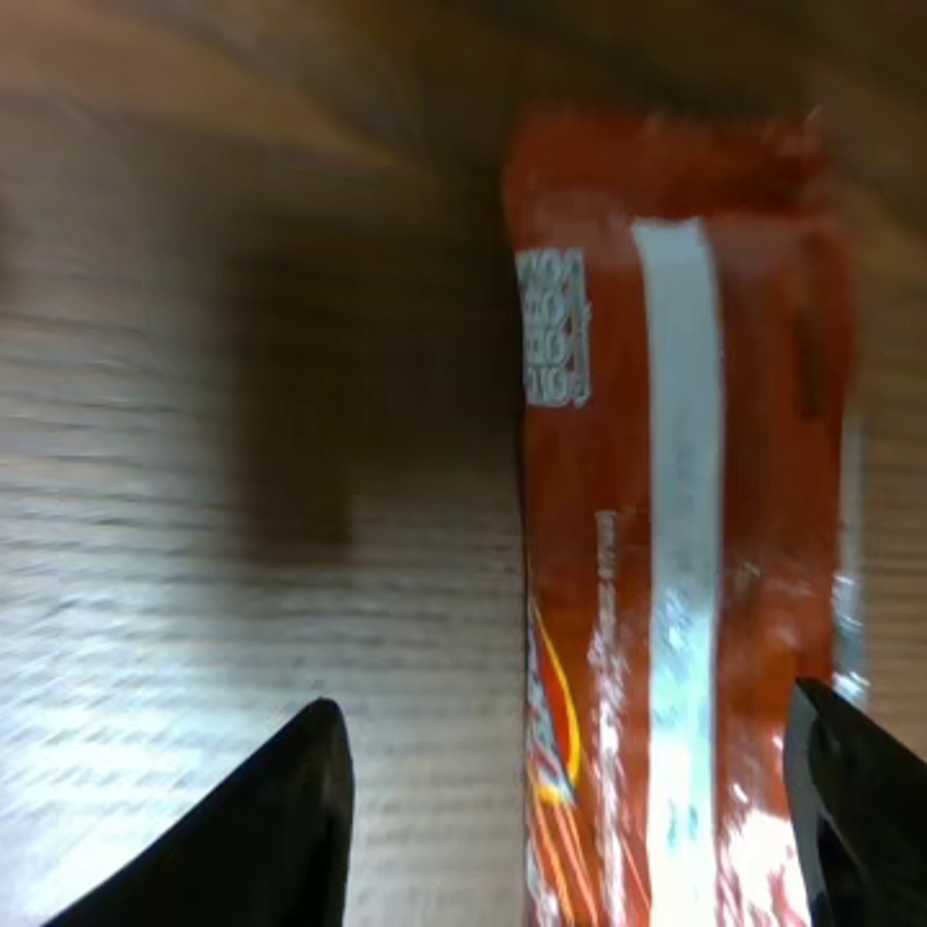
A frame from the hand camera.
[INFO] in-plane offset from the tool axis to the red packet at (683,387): right by 2 centimetres, up by 3 centimetres
